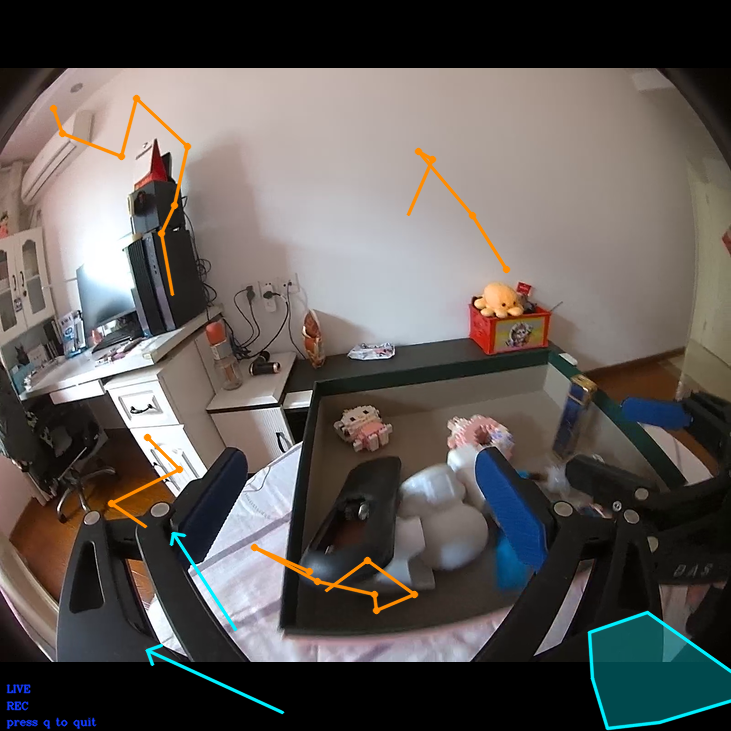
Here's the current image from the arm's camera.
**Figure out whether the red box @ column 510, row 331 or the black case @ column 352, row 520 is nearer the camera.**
The black case

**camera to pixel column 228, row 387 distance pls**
1009 mm

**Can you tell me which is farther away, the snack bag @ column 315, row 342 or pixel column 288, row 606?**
The snack bag @ column 315, row 342

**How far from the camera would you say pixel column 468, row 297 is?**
1173 mm

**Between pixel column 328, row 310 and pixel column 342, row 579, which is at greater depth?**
Pixel column 328, row 310

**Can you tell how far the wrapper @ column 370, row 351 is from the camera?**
1179 mm

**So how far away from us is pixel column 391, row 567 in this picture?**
121 mm

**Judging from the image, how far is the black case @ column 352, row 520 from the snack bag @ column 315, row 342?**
1014 mm

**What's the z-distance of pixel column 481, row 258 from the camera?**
1094 mm

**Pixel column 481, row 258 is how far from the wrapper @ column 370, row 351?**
647 mm

